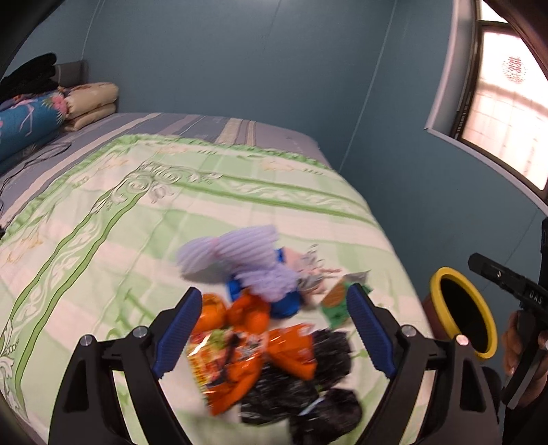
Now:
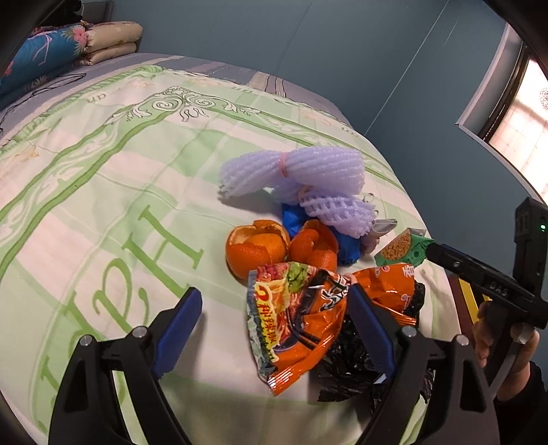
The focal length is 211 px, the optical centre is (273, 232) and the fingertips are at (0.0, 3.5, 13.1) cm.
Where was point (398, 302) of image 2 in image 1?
[300, 355]
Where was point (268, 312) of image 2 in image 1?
[198, 362]
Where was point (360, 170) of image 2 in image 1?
[269, 247]
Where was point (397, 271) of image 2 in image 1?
[292, 333]
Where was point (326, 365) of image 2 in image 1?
[252, 398]
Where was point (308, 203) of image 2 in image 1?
[239, 276]
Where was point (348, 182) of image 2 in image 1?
[262, 259]
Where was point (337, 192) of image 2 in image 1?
[259, 266]
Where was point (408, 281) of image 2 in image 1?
[302, 340]
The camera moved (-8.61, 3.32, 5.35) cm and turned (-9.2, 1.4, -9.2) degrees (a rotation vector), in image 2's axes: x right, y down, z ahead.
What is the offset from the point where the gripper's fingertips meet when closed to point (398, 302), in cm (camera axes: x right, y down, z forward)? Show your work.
In image 1: (300, 355)
Lens distortion: too large to triangulate
Depth by eye ~ 12.4 cm
Right of the camera ~ 8.8 cm
Down from the camera ~ 5.0 cm
From the fingertips = (right, down, depth) - fingertips = (8.8, 5.0, 12.4) - (0.0, 3.5, 13.1) = (8.8, 1.5, -0.7) cm
Between the fingers? no
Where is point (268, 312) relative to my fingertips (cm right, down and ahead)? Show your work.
In image 1: (198, 362)
Lens distortion: too large to triangulate
Depth by eye ~ 11.7 cm
Right of the camera ~ -0.3 cm
Down from the camera ~ 4.6 cm
From the fingertips = (right, down, depth) - fingertips = (-0.3, 4.6, 11.7) - (0.0, 3.5, 13.1) = (-0.3, 1.1, -1.4) cm
Between the fingers? yes
